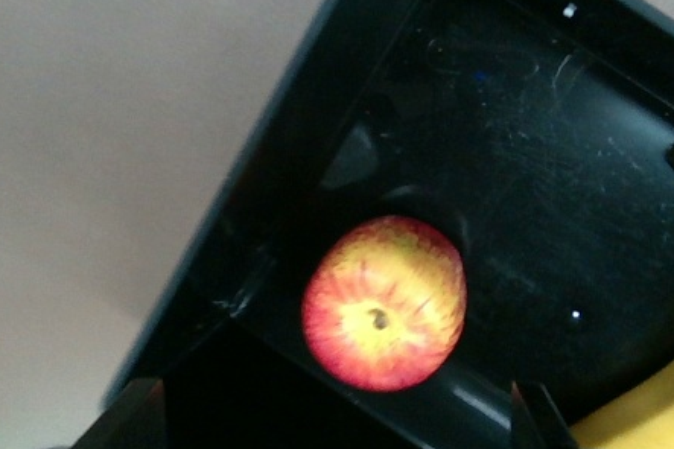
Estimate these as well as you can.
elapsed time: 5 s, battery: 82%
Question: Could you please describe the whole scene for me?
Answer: The view looks down into a scuffed black tray or bin with a red and yellow apple in it. Part of a yellow object shows at the bottom right corner, and dark gripper fingers are visible along the bottom edge. A plain, pale surface lies outside the tray on the left.

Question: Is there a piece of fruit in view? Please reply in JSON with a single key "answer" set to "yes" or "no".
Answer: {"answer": "yes"}

Question: From this photo, how wide is the apple located at (384, 303)? Tell me briefly.
Answer: 6.6 cm

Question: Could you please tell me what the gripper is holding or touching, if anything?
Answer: The gripper does not appear to be holding anything.

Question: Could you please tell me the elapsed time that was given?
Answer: The elapsed time given is 5 s.

